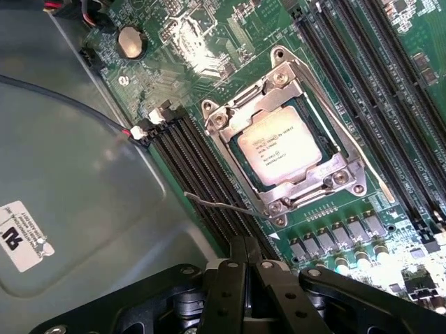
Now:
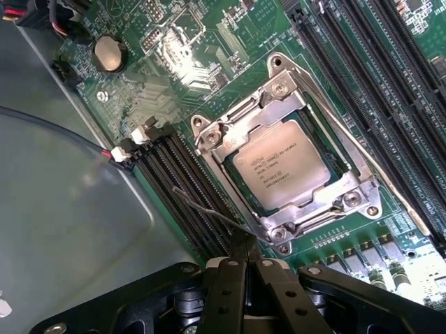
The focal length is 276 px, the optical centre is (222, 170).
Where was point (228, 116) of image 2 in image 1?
[234, 101]
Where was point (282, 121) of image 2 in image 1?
[282, 106]
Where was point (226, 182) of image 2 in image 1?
[231, 160]
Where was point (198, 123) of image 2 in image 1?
[207, 107]
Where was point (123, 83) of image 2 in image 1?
[142, 69]
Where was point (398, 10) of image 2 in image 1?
[386, 11]
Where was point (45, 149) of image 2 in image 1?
[75, 125]
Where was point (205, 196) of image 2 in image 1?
[212, 173]
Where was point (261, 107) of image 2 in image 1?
[264, 93]
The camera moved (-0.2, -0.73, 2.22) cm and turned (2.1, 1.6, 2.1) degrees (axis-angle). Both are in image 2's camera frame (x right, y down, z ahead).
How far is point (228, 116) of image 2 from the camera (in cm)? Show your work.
Same point in image 1: (234, 101)
Lens distortion: small
Without the rotation = (234, 101) rotated by (-2.1, -1.6, -2.1) degrees = (224, 111)
Parallax in y = 111 - 116 = -5 px, too small to triangulate
Estimated depth ≈ 15.4 cm
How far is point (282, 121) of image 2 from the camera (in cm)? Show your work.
Same point in image 1: (282, 106)
Lens distortion: small
Without the rotation = (282, 106) rotated by (-2.1, -1.6, -2.1) degrees = (271, 115)
Parallax in x = 271 - 282 = -11 px
Pixels from centre = 271 - 222 = 49 px
Depth = (focal length * move right - pixels from centre * move ahead) / parallax = (276 * (-0.2) - 49 * 2.22) / (-11) = (-55.2 - 108.78) / (-11) = -163.98 / (-11) = 14.9 cm
